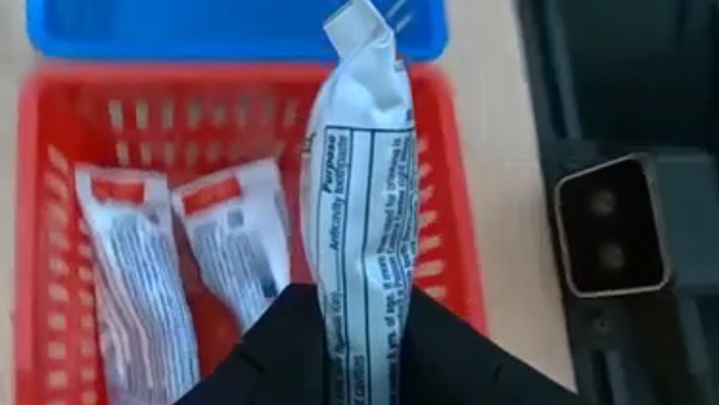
Can you see the white-silver tube? yep
